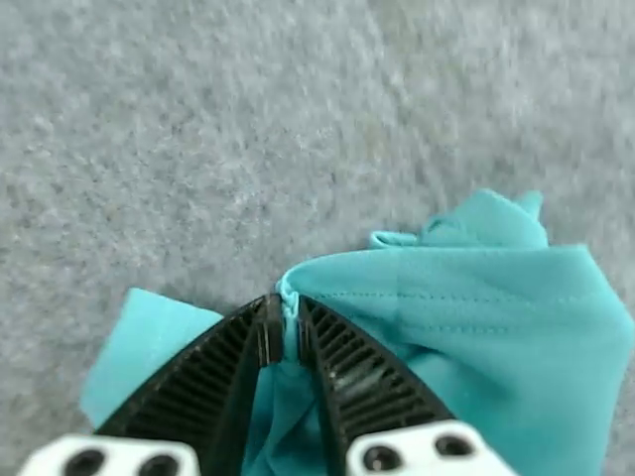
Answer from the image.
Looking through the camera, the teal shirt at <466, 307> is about 12 centimetres away.
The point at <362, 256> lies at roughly 12 centimetres from the camera.
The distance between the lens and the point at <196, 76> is 12 centimetres.
